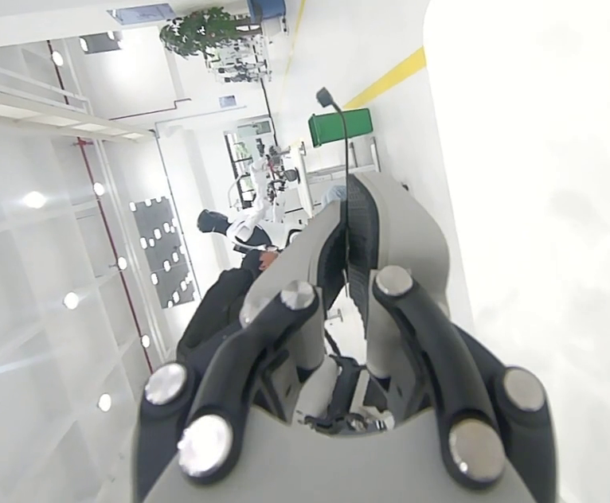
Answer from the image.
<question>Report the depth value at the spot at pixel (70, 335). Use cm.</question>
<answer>662 cm.</answer>
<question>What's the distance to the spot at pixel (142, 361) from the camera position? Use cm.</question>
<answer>817 cm.</answer>
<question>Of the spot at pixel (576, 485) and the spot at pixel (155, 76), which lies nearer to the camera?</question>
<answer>The spot at pixel (576, 485).</answer>
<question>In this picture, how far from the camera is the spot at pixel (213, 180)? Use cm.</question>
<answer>748 cm.</answer>
